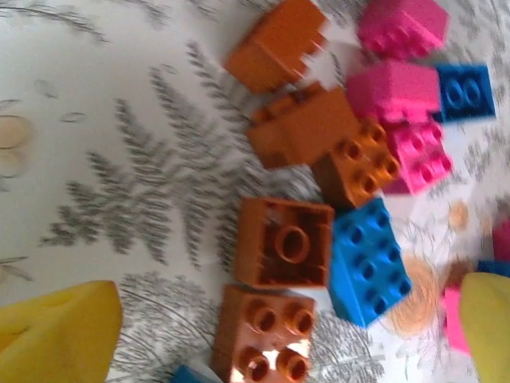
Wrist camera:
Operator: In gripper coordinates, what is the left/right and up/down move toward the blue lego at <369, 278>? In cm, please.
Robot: You'd move 3.4 cm right and 4.6 cm down.
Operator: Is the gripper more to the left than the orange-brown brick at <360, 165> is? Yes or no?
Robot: yes
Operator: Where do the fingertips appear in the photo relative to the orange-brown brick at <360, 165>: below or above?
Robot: The fingertips appear below the orange-brown brick at <360, 165> in the photo.
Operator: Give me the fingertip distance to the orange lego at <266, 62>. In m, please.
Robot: Around 0.085 m, I'd say.
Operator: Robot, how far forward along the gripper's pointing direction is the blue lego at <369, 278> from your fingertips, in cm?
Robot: 5.4 cm or so.
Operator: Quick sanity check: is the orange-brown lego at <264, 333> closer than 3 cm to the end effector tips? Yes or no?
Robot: no
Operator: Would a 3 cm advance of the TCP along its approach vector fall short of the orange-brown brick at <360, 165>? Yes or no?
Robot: yes
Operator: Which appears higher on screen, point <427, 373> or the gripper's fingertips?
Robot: The gripper's fingertips are higher in the image.
